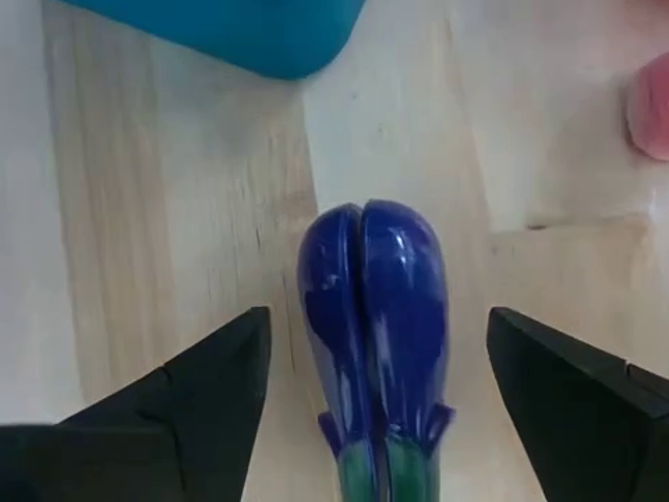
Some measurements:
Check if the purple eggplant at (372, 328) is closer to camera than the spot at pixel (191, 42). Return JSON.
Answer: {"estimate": true}
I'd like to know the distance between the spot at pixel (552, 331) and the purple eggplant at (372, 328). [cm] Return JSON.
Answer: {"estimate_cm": 3.7}
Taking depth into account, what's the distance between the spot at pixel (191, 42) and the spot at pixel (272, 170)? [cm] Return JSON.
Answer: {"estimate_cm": 4.3}
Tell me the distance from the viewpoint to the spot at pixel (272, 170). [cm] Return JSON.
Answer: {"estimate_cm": 13.2}
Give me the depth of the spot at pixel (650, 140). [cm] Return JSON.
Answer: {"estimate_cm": 11.7}
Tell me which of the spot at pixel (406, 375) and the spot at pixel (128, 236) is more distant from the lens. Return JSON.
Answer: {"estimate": "spot at pixel (128, 236)"}
